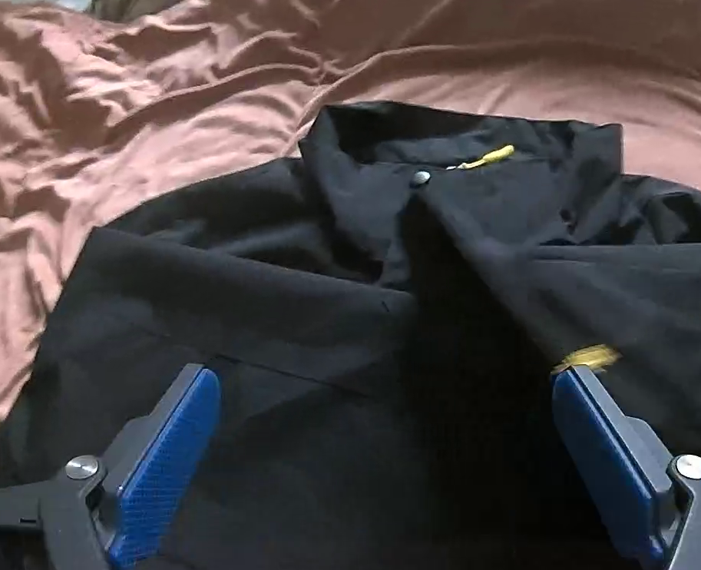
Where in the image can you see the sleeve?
(683, 315)

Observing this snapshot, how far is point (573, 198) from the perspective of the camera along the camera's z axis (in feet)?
0.88

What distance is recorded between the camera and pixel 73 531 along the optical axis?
0.06 meters

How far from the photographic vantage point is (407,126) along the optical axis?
0.35 meters

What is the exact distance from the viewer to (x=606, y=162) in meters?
0.27

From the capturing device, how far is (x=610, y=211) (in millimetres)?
253

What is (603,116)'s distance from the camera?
1.061 ft

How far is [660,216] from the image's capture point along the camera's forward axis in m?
0.24

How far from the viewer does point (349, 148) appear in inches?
13.81
